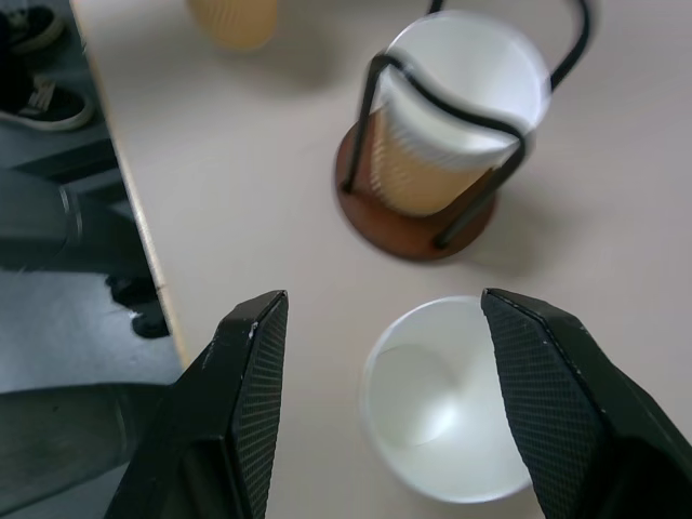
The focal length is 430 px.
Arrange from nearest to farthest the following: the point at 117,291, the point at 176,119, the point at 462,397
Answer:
the point at 462,397 → the point at 176,119 → the point at 117,291

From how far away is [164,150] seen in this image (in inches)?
10.55

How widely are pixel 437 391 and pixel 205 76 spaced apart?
24.9 cm

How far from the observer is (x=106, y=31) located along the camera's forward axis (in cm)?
28.9

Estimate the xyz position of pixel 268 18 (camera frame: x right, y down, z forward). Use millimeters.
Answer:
(-47, -158, 278)

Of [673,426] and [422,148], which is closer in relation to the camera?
[673,426]

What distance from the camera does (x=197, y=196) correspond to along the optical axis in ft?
0.857

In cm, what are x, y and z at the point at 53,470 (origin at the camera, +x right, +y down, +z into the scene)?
(-25.1, 18.5, 37.0)

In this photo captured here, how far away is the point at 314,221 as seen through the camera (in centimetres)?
26.4

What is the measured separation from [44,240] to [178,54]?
248 mm

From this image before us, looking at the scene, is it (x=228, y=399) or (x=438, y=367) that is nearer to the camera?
(x=228, y=399)

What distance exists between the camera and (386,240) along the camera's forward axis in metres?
0.251

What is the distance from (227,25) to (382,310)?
0.664 feet

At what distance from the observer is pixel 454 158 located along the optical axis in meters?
0.179

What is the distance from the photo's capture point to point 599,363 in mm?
68

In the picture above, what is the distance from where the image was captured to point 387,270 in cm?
25.7

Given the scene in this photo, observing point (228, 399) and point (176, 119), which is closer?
point (228, 399)

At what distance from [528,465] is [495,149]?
12.8 centimetres

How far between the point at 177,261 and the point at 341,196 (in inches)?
4.06

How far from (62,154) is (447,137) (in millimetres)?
975

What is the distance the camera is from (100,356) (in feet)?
2.987

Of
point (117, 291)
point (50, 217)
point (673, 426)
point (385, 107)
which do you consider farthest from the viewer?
point (117, 291)

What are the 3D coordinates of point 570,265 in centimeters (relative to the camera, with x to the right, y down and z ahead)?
(14.4, 0.4, 26.7)
